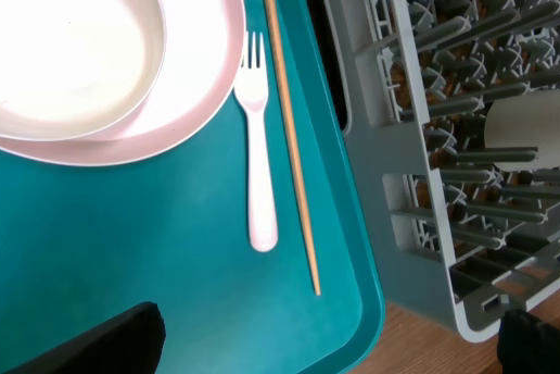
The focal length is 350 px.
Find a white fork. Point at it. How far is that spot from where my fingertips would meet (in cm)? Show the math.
Where the fingertips would meet: pixel (328, 321), depth ≈ 9.5 cm
White fork: pixel (252, 77), depth ≈ 25.7 cm
Ahead = object depth − fingertip depth = 25.7 − 9.5 = 16.2 cm
Right of the fingertips ≈ -5.7 cm
Down from the fingertips ≈ -12.0 cm
Straight-line distance = √(ahead² + right² + down²) = √(16.2² + (-5.7)² + (-12.0)²) = 21.0 cm
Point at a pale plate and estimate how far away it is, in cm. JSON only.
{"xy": [206, 22], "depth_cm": 24.1}
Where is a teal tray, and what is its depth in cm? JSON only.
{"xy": [112, 238], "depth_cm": 23.2}
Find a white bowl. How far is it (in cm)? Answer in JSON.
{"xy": [74, 50], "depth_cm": 21.1}
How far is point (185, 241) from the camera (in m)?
0.252
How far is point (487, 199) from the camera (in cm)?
36.9
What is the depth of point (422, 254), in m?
0.256
